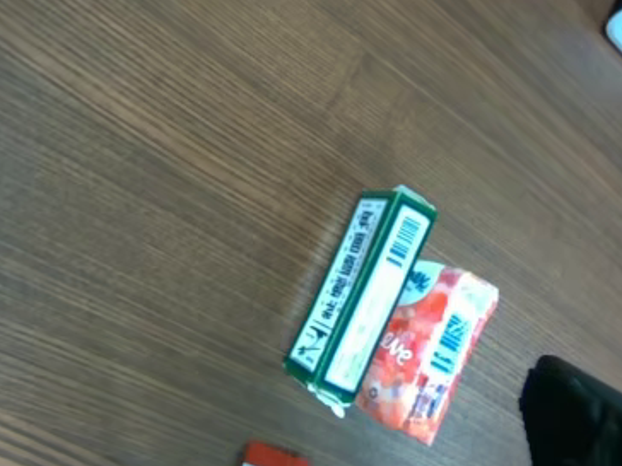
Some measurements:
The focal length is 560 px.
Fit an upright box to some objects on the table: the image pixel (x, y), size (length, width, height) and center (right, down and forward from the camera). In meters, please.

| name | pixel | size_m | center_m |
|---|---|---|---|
| red candy packet | [409, 384] | [0.072, 0.030, 0.054] | [0.040, 0.048, 0.265] |
| green and white box | [387, 233] | [0.098, 0.024, 0.036] | [0.018, 0.026, 0.262] |

